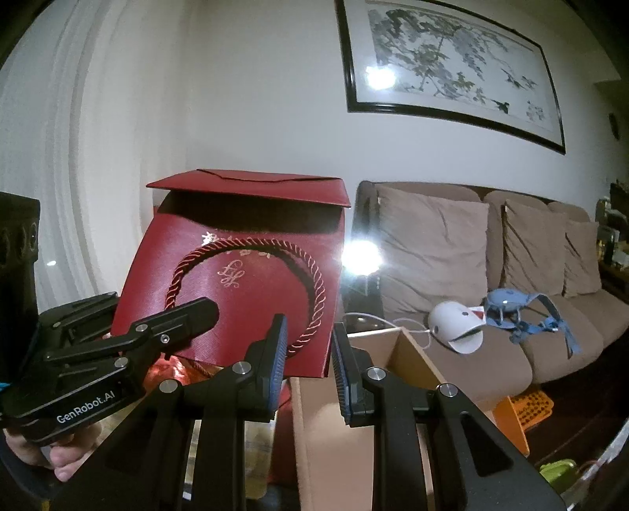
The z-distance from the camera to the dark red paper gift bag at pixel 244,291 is 140mm.
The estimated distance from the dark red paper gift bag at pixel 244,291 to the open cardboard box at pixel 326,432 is 354mm.
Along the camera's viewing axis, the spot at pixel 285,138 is 1144mm out.
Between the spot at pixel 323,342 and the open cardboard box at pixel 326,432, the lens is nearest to the spot at pixel 323,342.
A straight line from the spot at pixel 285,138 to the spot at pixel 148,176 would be 706mm long.
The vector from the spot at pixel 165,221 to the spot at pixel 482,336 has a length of 890mm.
